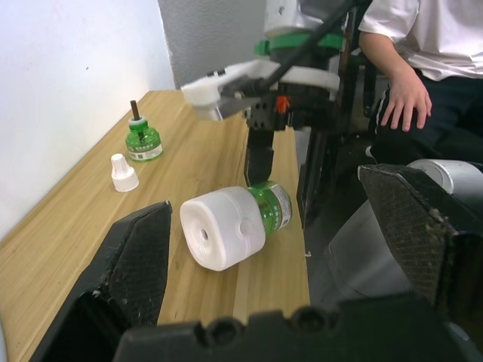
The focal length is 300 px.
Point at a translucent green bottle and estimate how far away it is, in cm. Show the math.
Pixel: (272, 199)
Edge pixels: (264, 183), (282, 226)
Size in the image = sqrt((282 - 264)**2 + (226 - 183)**2) = 47 px
True size ~ 4.0 cm
Depth = focal length * true size / size in the image = 300 * 4.0 / 47 = 25.5 cm
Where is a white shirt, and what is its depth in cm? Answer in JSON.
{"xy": [436, 34], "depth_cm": 83.6}
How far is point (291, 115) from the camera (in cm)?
21.3
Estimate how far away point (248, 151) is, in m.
0.28
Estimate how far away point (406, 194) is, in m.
0.08
